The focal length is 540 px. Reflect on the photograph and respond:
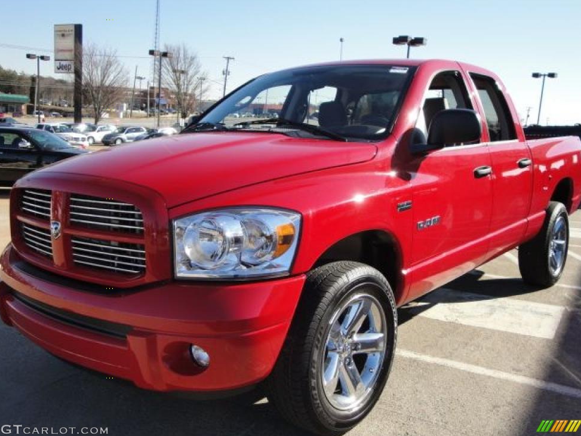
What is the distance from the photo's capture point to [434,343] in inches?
151

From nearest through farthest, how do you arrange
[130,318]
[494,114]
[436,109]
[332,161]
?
[130,318] < [332,161] < [436,109] < [494,114]

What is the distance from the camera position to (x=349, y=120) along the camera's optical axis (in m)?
3.40

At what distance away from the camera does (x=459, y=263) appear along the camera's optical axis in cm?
359

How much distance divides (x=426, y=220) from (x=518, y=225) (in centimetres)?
161

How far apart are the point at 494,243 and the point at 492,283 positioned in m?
1.65

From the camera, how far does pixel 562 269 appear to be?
18.0 feet

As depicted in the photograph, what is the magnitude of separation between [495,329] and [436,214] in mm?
1438

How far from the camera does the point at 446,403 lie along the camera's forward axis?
9.69ft

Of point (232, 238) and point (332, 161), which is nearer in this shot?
point (232, 238)

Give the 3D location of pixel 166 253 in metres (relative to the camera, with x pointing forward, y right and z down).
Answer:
(2.15, -0.49, 0.14)

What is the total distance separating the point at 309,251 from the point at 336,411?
31.6 inches

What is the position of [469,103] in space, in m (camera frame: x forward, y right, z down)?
(4.00, 1.33, -0.85)

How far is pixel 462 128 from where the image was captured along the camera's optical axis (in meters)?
3.01

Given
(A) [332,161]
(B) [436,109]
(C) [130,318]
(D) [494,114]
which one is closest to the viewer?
(C) [130,318]

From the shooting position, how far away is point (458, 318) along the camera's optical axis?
171 inches

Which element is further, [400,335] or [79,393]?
[400,335]

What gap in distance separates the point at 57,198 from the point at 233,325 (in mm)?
1039

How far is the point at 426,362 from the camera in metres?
3.49

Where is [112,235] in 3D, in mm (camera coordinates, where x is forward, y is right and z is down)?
(2251, -744, 71)

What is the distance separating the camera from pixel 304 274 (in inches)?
91.4

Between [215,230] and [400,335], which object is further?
[400,335]

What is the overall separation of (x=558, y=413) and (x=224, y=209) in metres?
2.12
